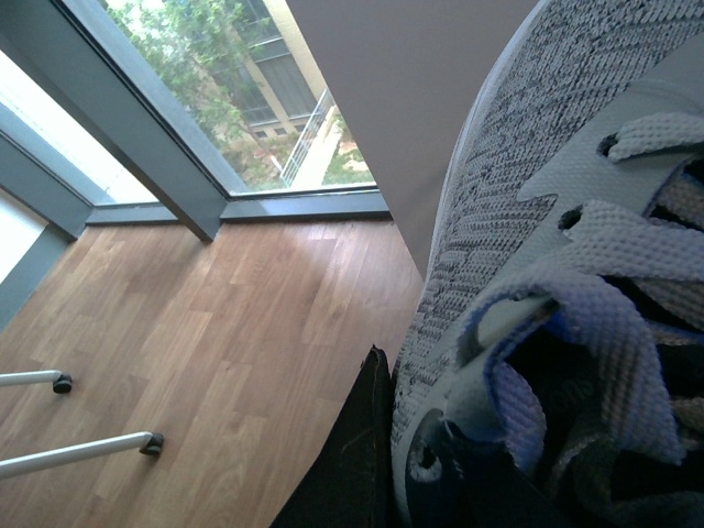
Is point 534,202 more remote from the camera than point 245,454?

no

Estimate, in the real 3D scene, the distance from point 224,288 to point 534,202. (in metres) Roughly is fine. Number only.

1.3

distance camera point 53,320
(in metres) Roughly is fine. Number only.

1.6

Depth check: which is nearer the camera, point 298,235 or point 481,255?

point 481,255

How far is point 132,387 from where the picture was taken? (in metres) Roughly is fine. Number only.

1.2

